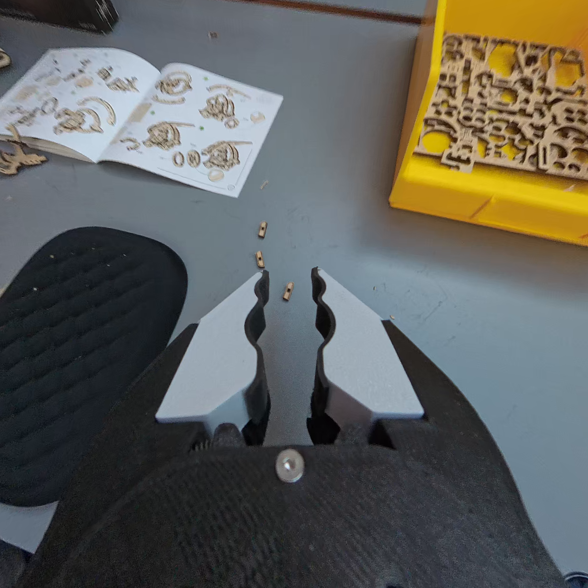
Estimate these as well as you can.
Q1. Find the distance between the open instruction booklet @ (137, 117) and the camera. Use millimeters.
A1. 250 millimeters

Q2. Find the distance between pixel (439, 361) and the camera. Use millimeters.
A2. 178 millimeters

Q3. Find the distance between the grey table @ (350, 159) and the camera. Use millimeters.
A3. 241 millimeters

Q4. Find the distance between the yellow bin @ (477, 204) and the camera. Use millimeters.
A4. 172 millimeters

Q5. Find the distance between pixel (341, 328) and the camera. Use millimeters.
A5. 91 millimeters

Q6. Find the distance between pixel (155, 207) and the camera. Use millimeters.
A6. 226 millimeters

